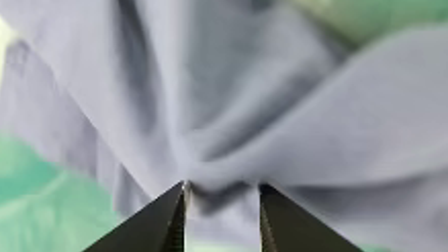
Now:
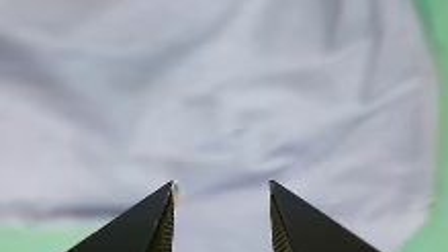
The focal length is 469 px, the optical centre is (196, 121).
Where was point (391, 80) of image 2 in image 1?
out of view
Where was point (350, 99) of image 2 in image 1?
out of view
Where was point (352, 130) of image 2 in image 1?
out of view
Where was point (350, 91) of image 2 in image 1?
out of view
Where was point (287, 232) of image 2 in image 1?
on the gripper
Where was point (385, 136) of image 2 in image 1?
out of view
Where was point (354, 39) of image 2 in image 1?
out of view
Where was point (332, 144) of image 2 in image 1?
out of view
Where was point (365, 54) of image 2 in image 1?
out of view
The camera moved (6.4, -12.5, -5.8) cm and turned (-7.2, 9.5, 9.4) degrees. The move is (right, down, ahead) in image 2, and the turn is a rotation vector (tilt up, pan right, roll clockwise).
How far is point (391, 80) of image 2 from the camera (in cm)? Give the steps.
In image 1: out of view, so can't triangulate
Estimated depth: about 32.4 cm
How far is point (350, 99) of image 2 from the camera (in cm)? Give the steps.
In image 1: out of view, so can't triangulate
Estimated depth: about 33.4 cm
